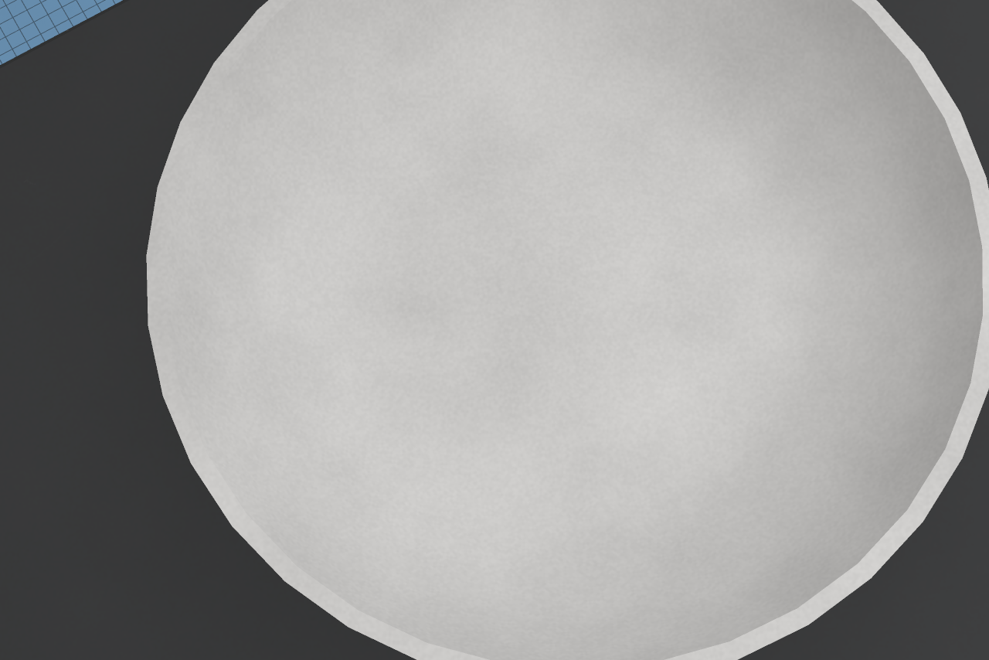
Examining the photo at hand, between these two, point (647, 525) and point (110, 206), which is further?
point (110, 206)

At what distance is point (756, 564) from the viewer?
0.805 ft

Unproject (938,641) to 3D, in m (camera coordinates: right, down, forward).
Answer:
(0.077, 0.054, 0.257)

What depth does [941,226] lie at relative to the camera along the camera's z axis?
25.6 cm

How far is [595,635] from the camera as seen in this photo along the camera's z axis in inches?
9.40

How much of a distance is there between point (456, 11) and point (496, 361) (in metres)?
0.067

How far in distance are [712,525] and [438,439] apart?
0.165 ft

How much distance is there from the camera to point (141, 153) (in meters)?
0.287

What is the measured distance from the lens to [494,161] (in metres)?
0.280

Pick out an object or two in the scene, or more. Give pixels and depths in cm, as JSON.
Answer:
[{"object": "bowl", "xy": [572, 314], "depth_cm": 27.1}]

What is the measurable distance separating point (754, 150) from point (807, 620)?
0.091m

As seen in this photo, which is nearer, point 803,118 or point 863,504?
point 863,504

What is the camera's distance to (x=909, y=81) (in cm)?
25.9

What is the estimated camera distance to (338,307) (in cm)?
27.1

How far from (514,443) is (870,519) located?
0.063 m

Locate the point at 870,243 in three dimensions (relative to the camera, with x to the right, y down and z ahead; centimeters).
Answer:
(6.7, -1.5, 26.5)

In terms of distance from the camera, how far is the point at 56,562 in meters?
0.264

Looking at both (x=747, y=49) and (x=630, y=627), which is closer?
(x=630, y=627)
